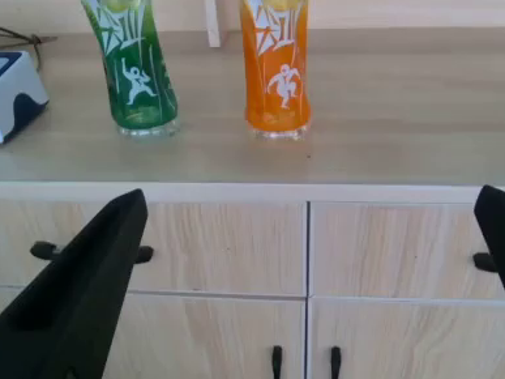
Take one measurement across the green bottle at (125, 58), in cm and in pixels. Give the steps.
Physical size ≈ 5.6 cm
Edges: (103, 63), (161, 50)
Size in the image = √((161 - 103)² + (63 - 50)²) = 59 px
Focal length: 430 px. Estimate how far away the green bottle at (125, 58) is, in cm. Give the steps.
Depth = focal length × physical size / size in the image = 430 × 5.6 / 59 = 40.8 cm
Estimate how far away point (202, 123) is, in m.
0.484
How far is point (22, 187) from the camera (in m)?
0.410
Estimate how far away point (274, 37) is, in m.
0.369
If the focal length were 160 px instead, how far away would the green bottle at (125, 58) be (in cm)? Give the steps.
Depth = focal length × physical size / size in the image = 160 × 5.6 / 59 = 15.2 cm
